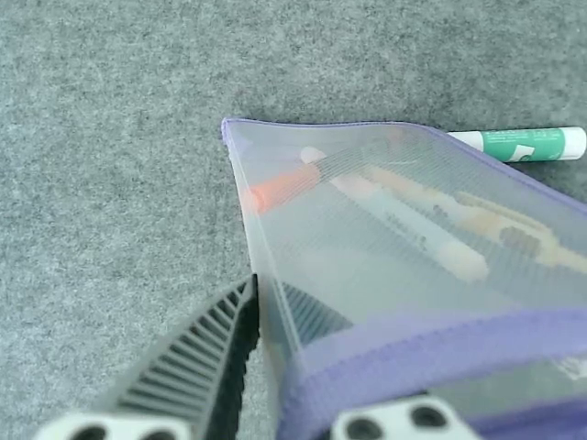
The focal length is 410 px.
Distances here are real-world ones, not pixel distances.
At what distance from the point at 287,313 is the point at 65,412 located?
0.767ft

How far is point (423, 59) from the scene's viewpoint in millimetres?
274

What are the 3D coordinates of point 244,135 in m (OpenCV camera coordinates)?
(-0.029, -0.051, 0.249)

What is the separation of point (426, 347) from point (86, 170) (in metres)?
0.261

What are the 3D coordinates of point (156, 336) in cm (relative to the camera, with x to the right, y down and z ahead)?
(-8.8, 7.5, 26.8)

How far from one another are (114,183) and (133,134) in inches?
1.41

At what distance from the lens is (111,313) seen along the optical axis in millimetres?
272

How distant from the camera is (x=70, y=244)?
277mm

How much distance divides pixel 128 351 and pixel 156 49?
0.202 metres

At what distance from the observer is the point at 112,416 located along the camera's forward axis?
2.99 inches

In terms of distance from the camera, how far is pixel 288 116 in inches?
10.84

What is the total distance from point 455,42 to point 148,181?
0.731 ft

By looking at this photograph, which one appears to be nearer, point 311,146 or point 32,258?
point 311,146

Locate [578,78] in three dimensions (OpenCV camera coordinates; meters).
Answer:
(0.185, -0.092, 0.267)

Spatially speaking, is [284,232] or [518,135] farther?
[518,135]

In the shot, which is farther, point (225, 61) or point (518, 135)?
point (225, 61)

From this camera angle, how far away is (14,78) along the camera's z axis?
28.8cm

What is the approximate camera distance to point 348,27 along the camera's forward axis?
27.8 cm

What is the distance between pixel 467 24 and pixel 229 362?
27.2 centimetres

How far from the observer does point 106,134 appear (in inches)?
11.06

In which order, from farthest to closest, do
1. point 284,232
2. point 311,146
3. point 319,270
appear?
point 311,146 → point 284,232 → point 319,270

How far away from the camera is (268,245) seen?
0.497ft

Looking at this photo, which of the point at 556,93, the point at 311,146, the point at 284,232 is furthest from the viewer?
the point at 556,93
